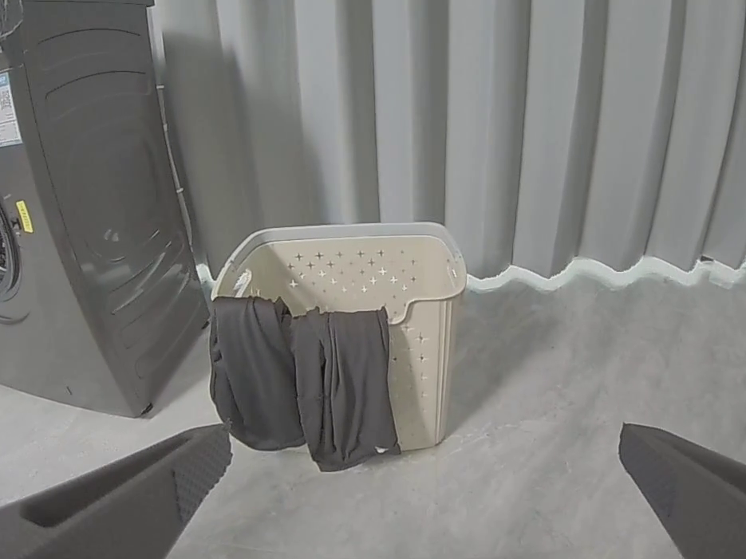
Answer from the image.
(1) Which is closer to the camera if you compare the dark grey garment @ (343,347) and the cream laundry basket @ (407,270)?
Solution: The dark grey garment.
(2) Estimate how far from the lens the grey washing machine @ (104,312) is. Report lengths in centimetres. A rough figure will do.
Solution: Around 65cm.
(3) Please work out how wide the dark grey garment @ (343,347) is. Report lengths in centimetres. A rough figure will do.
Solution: Around 13cm.
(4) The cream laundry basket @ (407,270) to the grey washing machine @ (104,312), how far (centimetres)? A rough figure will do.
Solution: Around 59cm.
